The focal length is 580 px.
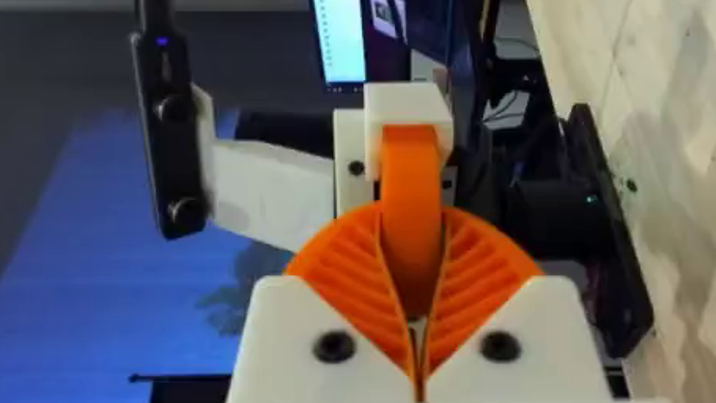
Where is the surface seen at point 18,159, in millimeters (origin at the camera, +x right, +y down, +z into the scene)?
(-1315, -164, 2338)

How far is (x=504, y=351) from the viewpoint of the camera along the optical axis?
0.141 m

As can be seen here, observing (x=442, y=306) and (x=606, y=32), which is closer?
(x=442, y=306)

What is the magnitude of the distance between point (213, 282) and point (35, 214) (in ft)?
2.416

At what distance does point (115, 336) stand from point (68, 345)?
14.9 centimetres

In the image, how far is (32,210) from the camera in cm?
222.8

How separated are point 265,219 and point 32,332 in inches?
78.61

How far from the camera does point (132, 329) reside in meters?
1.989

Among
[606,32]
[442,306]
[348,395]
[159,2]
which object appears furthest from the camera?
[606,32]

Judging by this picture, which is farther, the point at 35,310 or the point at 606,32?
the point at 35,310

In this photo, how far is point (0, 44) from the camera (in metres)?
2.637

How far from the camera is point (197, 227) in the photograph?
0.359 meters

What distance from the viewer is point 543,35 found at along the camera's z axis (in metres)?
0.608

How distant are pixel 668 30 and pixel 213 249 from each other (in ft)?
6.378

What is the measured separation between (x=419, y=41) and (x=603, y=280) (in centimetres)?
89.0

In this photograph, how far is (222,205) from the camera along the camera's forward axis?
1.149 ft

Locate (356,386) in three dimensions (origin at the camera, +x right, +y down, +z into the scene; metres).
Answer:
(0.000, 0.042, 0.131)

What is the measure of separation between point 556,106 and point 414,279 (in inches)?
17.46

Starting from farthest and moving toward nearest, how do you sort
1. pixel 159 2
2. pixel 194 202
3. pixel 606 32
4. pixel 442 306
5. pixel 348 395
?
pixel 606 32 → pixel 194 202 → pixel 159 2 → pixel 442 306 → pixel 348 395

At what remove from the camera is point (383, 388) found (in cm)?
13.0

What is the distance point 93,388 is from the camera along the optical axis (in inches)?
75.02

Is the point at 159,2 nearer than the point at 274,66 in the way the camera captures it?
Yes

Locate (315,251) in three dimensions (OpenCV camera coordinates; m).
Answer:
(-0.012, 0.015, 0.174)
